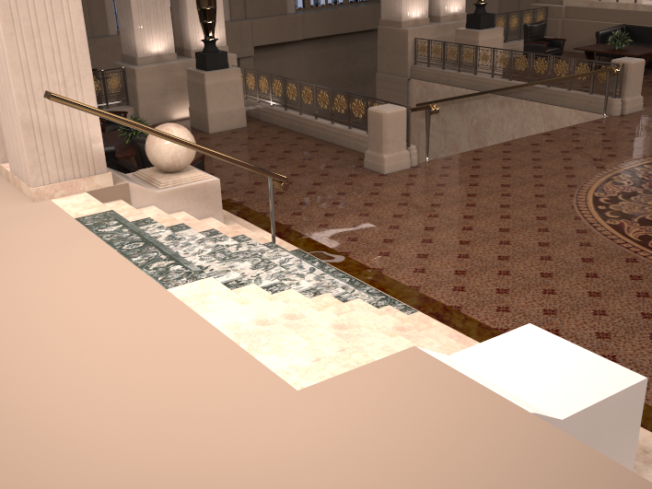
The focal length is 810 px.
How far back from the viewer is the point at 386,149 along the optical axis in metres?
10.8

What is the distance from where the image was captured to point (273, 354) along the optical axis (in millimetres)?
4384

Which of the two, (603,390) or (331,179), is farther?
(331,179)

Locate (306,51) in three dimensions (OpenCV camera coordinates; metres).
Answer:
(-0.59, -5.60, 24.08)

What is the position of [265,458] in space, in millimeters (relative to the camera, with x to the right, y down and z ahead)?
(-265, 940, 3504)

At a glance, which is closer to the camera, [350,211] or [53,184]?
[53,184]

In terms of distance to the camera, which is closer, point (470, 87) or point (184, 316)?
point (184, 316)

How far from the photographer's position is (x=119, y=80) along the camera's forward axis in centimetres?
1437

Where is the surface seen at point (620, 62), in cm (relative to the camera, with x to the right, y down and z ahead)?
(463, -286, 1325)

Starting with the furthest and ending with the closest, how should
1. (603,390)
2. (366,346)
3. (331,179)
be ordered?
(331,179), (366,346), (603,390)

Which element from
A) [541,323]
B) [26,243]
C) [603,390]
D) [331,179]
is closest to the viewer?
[603,390]

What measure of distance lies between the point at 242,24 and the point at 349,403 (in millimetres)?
19373

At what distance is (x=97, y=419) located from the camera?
12.6 ft

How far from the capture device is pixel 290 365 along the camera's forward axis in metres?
4.26

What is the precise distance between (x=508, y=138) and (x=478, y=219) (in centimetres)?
656

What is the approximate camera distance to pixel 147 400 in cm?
398

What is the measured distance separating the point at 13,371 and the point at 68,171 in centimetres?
325

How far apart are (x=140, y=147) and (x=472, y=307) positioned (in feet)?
15.2

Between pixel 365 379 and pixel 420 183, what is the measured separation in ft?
21.4

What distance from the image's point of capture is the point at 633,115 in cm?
1328

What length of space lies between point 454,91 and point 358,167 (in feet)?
18.5

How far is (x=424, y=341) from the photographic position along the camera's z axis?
18.2ft

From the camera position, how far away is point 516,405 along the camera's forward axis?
3842 mm
